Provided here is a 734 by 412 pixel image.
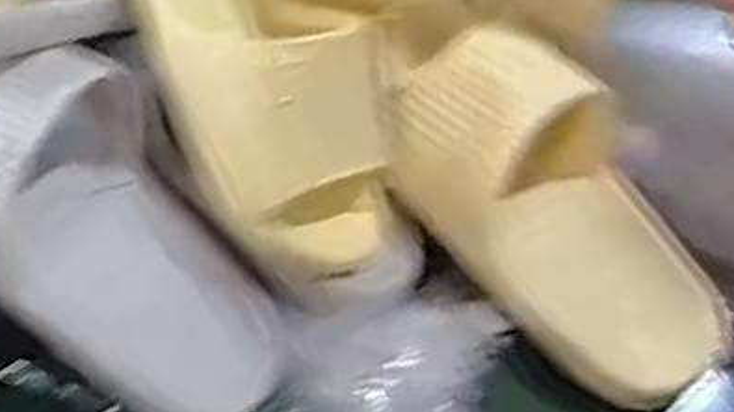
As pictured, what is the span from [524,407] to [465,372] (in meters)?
0.035

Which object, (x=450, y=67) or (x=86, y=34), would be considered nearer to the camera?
(x=86, y=34)

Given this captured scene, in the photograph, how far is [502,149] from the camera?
547 mm

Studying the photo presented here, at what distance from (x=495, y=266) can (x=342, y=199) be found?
0.283 ft

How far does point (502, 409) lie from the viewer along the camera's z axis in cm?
54.4

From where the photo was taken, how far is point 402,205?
0.572 meters

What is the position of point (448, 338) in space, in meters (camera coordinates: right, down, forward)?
(0.040, 0.068, 0.545)

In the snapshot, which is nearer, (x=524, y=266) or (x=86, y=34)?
(x=86, y=34)

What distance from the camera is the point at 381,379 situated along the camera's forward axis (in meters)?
0.530

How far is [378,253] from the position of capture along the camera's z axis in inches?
22.12

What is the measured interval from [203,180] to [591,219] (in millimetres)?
204

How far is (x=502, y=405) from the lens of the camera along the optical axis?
544 millimetres

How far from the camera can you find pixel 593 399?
21.88 inches

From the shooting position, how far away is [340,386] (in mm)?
527

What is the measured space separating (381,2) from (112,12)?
140 mm

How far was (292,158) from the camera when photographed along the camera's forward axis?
0.509 m

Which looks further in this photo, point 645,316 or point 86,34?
point 645,316

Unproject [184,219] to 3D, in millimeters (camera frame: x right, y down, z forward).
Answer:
(-93, 7, 525)

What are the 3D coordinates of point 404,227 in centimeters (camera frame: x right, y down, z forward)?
(1.8, 1.2, 57.1)

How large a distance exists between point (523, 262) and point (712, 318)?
10.4 centimetres
